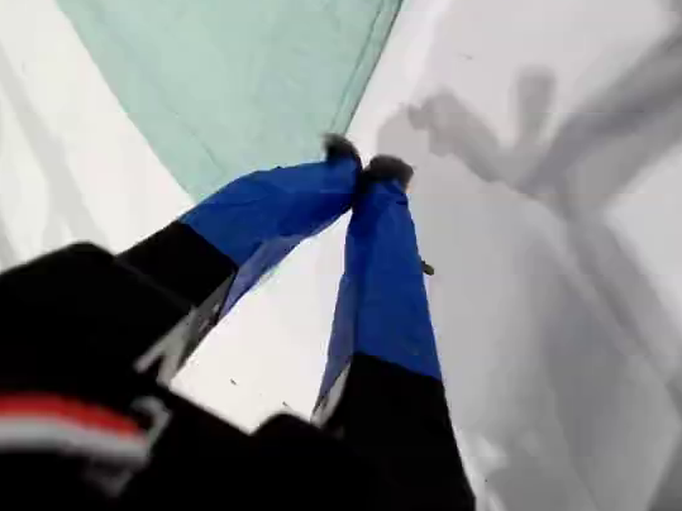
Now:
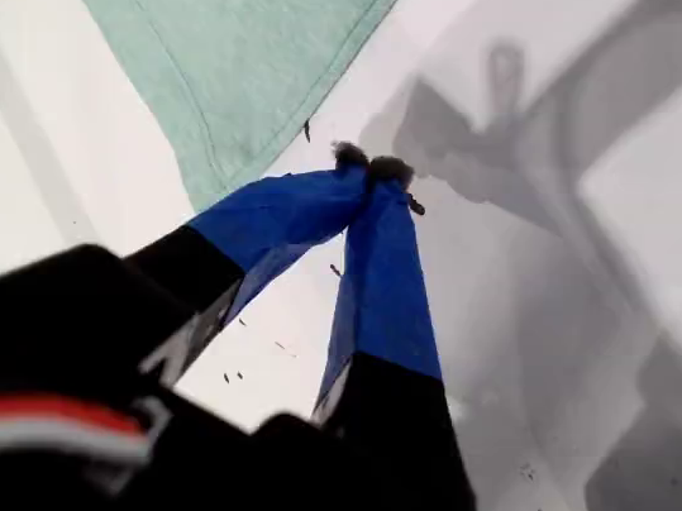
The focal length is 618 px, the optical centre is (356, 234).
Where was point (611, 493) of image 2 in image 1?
out of view
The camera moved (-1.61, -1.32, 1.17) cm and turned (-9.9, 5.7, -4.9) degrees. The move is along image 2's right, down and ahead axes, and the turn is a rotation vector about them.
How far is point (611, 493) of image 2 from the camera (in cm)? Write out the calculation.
In image 1: out of view, so can't triangulate
Estimated depth ≈ 17.2 cm
